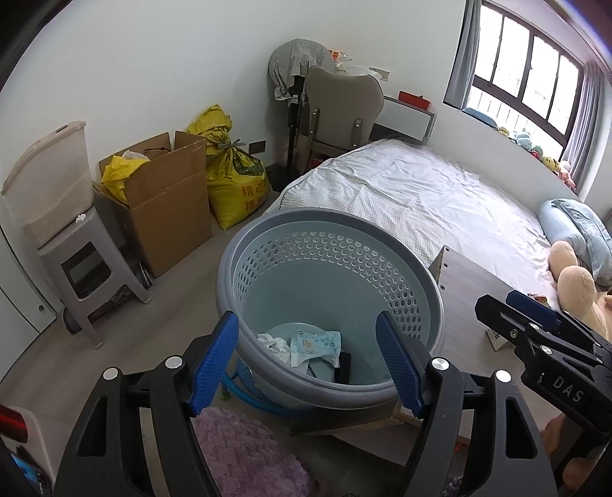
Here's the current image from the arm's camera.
Which is the more distant of the spot at pixel (x=283, y=233) and the spot at pixel (x=353, y=288)?
The spot at pixel (x=353, y=288) is the farther one.
Not the pixel distance, the real one: how far is the spot at pixel (x=226, y=117) from the spot at pixel (x=500, y=296)? No need to be exact.
Around 137cm.
When you look at this photo, can you tell me which of the two, the spot at pixel (x=444, y=351) or the spot at pixel (x=500, y=296), is positioned farther away from the camera that took it?
The spot at pixel (x=500, y=296) is the more distant one.
Along the viewing direction, how far away is the spot at pixel (x=452, y=245)? No need to be exact.
Looks like 55cm.
Which one is more distant from the lens: the spot at pixel (x=171, y=215) or the spot at pixel (x=226, y=117)?
It's the spot at pixel (x=226, y=117).
